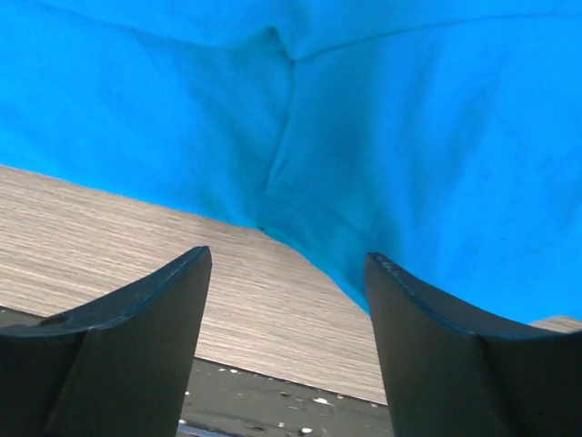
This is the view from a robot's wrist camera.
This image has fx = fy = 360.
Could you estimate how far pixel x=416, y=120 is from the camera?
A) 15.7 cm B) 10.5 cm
A) 15.7 cm
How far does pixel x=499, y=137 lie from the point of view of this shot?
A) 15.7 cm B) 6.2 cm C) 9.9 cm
A) 15.7 cm
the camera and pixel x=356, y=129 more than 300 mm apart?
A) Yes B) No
B) No
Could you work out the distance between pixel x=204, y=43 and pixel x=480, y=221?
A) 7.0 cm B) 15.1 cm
B) 15.1 cm
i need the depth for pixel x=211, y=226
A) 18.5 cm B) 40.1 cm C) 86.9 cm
A) 18.5 cm
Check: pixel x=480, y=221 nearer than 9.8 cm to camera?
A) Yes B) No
B) No
